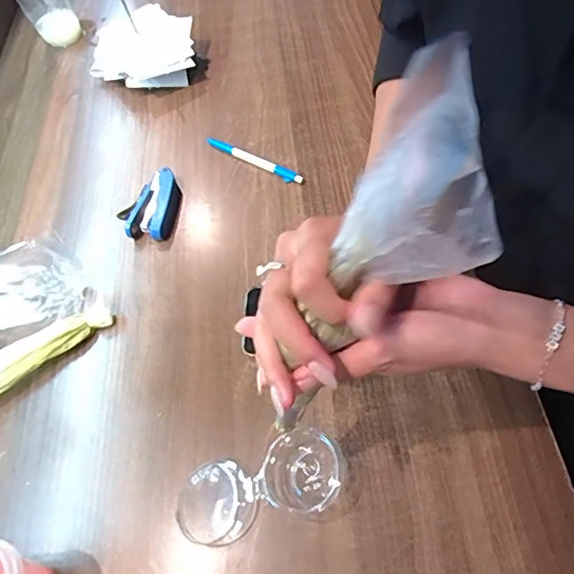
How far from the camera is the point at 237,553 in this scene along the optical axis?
397mm

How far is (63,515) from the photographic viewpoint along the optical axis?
43.0 cm

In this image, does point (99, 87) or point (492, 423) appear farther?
point (99, 87)

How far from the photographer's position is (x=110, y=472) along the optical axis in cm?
44.3

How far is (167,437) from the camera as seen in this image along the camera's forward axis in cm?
45.0

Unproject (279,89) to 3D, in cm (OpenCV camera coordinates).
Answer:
(-0.9, -26.8, 66.1)

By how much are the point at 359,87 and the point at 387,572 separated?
0.549 m

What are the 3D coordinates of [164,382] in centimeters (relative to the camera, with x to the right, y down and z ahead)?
(-10.9, 8.6, 47.6)

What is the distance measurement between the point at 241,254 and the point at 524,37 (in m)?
0.359

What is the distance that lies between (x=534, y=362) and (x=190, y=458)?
291 millimetres

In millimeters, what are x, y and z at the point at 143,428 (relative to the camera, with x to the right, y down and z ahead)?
(-122, 122, 457)

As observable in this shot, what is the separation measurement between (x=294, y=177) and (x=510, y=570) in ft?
1.366

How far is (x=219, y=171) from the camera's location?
1.975ft

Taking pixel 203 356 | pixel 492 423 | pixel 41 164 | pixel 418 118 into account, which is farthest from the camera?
pixel 41 164

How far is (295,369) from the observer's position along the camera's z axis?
0.947 feet

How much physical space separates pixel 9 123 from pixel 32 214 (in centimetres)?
17.1

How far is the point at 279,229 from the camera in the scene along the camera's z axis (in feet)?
1.756

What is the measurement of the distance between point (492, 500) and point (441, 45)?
0.335 meters

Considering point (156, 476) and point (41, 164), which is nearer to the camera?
point (156, 476)

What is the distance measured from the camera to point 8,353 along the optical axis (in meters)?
0.487

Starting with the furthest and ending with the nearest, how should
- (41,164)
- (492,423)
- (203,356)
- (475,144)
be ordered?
(41,164)
(203,356)
(492,423)
(475,144)

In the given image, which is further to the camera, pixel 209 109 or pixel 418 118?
pixel 209 109

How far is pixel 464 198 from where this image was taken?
8.24 inches
